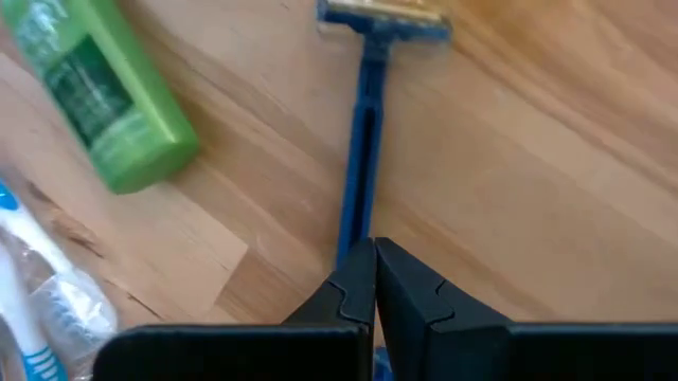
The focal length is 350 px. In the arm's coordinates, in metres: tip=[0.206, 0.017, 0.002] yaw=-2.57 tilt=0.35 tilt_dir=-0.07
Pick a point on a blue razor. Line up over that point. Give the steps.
Blue razor: pixel (360, 181)
Going straight down, the gripper lands at: (383, 243)
Error right in the image: about -0.007 m
Error up in the image: about 0.020 m
Image right, in the arm's axes = (cos(yaw), sin(yaw)) = (cos(-2.57), sin(-2.57)) = (-0.841, -0.541)
Image up, in the arm's axes = (-sin(yaw), cos(yaw)) = (0.541, -0.841)
Move = error right * image right + error up * image up = -0.007 * (-0.841, -0.541) + 0.020 * (0.541, -0.841) = (0.017, -0.013) m
Goal = tip + move = (0.206, 0.017) + (0.017, -0.013) = (0.223, 0.004) m
Length of the move = sqrt(0.017^2 + (-0.013)^2) = 0.021 m
Already lined up (within 0.02 m)? 0.021 >= 0.02, so no
